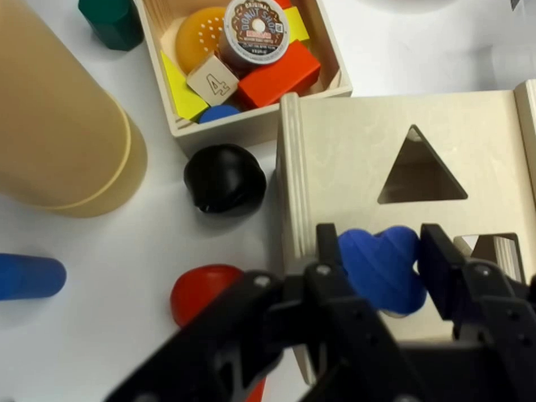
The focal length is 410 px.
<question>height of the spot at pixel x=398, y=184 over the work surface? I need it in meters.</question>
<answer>0.124m</answer>
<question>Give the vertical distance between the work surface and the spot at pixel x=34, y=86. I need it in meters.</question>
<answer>0.162m</answer>
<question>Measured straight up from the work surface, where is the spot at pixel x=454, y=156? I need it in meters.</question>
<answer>0.133m</answer>
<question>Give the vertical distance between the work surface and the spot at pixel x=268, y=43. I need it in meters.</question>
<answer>0.057m</answer>
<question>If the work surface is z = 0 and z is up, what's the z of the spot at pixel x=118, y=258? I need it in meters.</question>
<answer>0.000m</answer>
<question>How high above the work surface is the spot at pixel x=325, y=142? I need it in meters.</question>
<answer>0.140m</answer>
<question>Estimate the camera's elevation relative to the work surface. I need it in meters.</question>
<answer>0.339m</answer>
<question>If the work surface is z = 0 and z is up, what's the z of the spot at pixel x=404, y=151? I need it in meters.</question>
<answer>0.127m</answer>
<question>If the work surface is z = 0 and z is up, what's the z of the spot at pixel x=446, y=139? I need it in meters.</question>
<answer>0.133m</answer>
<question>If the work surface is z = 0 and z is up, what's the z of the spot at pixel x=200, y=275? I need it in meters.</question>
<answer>0.043m</answer>
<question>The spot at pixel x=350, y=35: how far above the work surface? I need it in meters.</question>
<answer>0.000m</answer>
